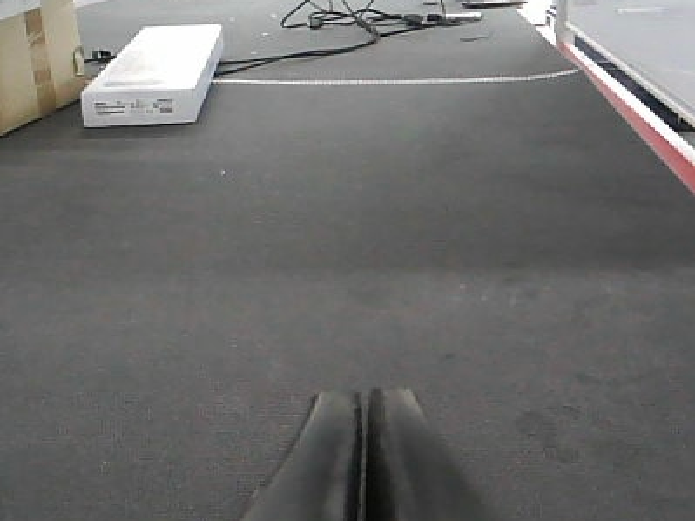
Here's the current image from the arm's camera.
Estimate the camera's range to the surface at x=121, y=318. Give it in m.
Estimated at 0.576 m.
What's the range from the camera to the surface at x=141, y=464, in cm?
I'd estimate 42.7 cm.
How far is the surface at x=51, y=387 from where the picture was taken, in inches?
I'd say 19.5 in.
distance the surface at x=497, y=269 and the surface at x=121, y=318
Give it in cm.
About 27.0 cm apart.
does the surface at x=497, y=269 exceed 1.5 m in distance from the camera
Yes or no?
No.
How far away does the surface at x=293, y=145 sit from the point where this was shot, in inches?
38.1 in or so.
